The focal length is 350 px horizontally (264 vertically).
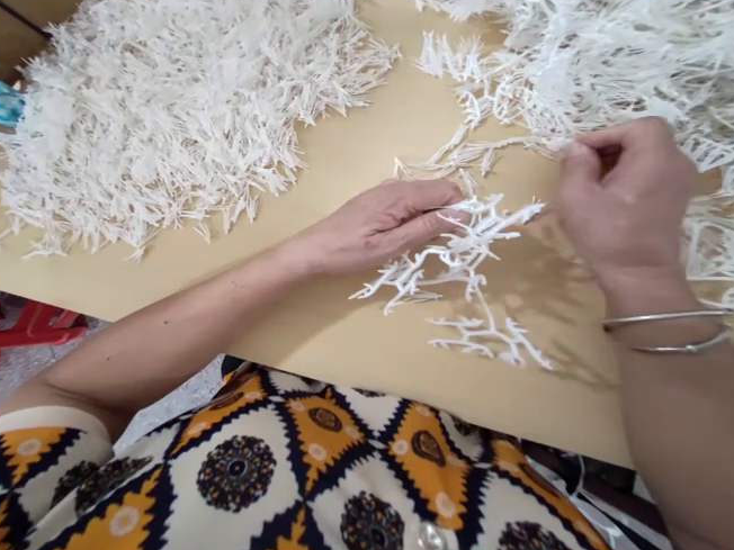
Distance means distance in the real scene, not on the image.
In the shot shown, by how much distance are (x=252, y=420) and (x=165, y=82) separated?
35.5 cm

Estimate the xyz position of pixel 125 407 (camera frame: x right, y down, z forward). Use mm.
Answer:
(-177, 126, 257)

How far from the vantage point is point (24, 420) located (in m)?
0.200

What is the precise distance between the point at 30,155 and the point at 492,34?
0.465 m

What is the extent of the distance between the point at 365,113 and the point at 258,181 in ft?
0.421

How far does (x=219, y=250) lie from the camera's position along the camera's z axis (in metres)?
0.300

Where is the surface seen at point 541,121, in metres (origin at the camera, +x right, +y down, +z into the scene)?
(0.144, -0.171, 0.298)

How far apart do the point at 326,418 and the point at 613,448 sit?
0.215 meters

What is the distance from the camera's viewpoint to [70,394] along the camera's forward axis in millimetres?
237

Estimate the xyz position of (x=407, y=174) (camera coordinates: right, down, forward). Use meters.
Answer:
(0.034, -0.117, 0.302)

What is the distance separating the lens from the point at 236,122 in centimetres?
27.0

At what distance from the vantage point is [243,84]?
0.857 ft

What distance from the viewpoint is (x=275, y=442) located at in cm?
20.9

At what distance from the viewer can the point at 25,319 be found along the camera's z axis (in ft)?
2.849

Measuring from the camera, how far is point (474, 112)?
297mm

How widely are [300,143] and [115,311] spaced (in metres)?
0.264

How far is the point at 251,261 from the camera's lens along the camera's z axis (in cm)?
25.9
